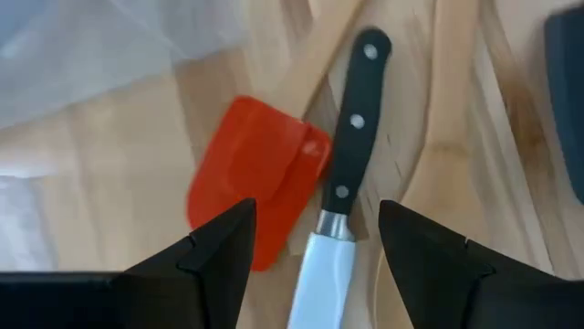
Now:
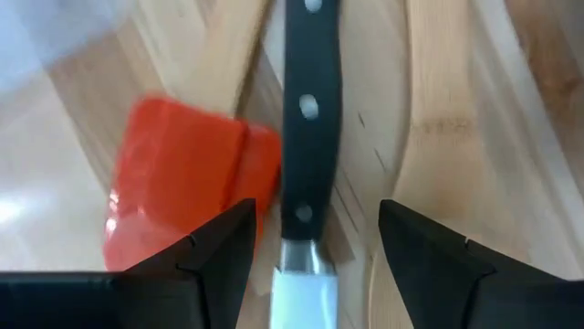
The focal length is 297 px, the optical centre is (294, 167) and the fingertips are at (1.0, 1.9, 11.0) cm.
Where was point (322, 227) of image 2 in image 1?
[352, 206]
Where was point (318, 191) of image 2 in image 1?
[353, 180]
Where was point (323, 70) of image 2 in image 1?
[369, 99]
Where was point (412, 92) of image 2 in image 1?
[428, 125]
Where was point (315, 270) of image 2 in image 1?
[341, 238]
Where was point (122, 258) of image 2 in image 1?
[199, 212]
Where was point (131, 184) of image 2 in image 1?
[219, 156]
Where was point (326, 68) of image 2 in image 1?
[371, 100]
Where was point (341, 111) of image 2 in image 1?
[377, 131]
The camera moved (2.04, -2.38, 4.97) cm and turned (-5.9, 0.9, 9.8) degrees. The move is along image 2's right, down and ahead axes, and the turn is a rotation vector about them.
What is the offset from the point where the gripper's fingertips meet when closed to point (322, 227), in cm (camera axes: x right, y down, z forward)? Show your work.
In image 1: (352, 206)
Lens distortion: small
With the camera's turn undone = (352, 206) rotated by (5.9, -0.9, -9.8) degrees = (350, 165)
Disparity in y = 165 - 227 = -62 px
Pixels from centre = 165 - 167 = -2 px
Depth = (focal length · move down - pixels from centre · move ahead) / disparity = (297 · (-2.38) - (-2) · 4.97) / (-62) = (-706.86 - (-9.94)) / (-62) = -696.92 / (-62) = 11.2 cm
Right of the camera = (x - centre x) · depth / focal length = (322 - 294) · 11.2 / 297 = 1.1 cm
Down from the camera = (y - centre y) · depth / focal length = (227 - 167) · 11.2 / 297 = 2.3 cm
Offset = (right, down, depth) - fingertips = (1.1, 2.3, 11.2) - (1.0, 1.9, 11.0) = (0.1, 0.4, 0.2) cm
If I closed now, would that point be between the fingertips? yes
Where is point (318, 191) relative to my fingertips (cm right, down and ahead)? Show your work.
In image 1: (353, 180)
Lens distortion: small
With the camera's turn undone = (353, 180) rotated by (5.9, -0.9, -9.8) degrees = (347, 140)
Disparity in y = 140 - 191 = -51 px
Pixels from centre = 140 - 167 = -27 px
Depth = (focal length · move down - pixels from centre · move ahead) / disparity = (297 · (-2.38) - (-27) · 4.97) / (-51) = (-706.86 - (-134.19)) / (-51) = -572.67 / (-51) = 11.2 cm
Right of the camera = (x - centre x) · depth / focal length = (318 - 294) · 11.2 / 297 = 0.9 cm
Down from the camera = (y - centre y) · depth / focal length = (191 - 167) · 11.2 / 297 = 0.9 cm
Offset = (right, down, depth) - fingertips = (0.9, 0.9, 11.2) - (1.0, 1.9, 11.0) = (-0.1, -1.0, 0.2) cm
If I closed now, would that point be between the fingertips? maybe
